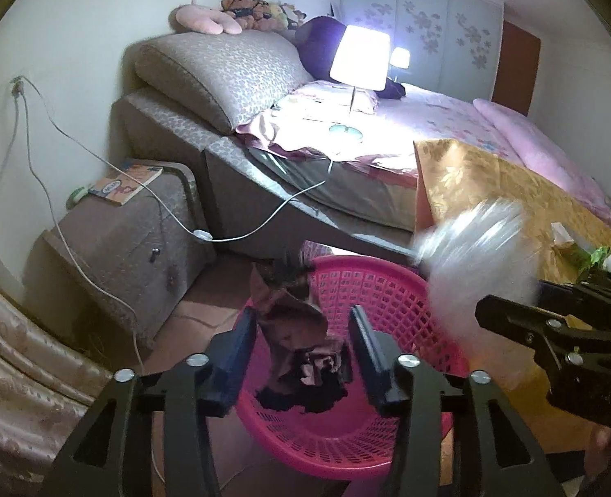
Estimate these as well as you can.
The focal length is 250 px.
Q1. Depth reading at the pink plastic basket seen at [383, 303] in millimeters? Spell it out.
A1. two hundred sixty-eight millimetres

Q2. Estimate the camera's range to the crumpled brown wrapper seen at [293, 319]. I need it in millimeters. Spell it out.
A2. one hundred twelve millimetres

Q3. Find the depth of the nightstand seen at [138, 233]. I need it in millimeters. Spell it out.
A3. five hundred fifty-nine millimetres

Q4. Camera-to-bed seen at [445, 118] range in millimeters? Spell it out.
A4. one thousand thirty-one millimetres

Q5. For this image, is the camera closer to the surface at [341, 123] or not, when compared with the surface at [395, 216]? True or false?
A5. false

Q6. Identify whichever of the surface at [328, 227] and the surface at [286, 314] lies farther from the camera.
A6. the surface at [328, 227]

